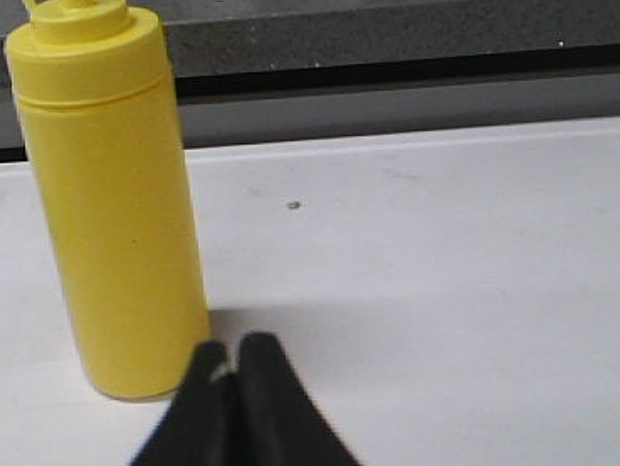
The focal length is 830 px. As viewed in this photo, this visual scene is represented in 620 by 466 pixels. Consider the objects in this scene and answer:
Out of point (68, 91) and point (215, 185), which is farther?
point (215, 185)

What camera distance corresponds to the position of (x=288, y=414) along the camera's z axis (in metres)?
0.092

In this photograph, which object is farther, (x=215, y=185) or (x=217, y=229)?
(x=215, y=185)

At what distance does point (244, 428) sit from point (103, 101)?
0.226 metres

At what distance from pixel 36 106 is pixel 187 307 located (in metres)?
0.115

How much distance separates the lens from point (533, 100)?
593 mm

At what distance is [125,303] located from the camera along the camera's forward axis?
0.343 m

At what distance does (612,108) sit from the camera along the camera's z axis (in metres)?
0.599

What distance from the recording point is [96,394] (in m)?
0.378

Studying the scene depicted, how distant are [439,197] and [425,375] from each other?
0.159m

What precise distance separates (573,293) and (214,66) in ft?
0.893

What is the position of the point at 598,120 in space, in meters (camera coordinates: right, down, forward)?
(0.198, -0.078, 0.589)

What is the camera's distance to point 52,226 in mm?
332

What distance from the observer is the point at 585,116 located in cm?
60.2

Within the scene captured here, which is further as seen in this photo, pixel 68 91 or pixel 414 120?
pixel 414 120

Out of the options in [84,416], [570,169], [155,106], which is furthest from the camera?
[570,169]

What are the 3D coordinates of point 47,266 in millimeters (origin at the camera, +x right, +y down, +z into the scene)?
(-151, 20, 470)

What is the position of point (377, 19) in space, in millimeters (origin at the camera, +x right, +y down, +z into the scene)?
(44, -141, 546)

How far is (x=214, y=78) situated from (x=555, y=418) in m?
0.342

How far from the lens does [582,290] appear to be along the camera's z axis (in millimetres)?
429

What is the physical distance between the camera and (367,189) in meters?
0.527

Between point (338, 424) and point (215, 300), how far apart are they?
109 mm

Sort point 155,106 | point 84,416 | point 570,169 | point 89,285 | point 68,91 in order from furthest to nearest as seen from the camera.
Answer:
point 570,169 → point 84,416 → point 89,285 → point 155,106 → point 68,91
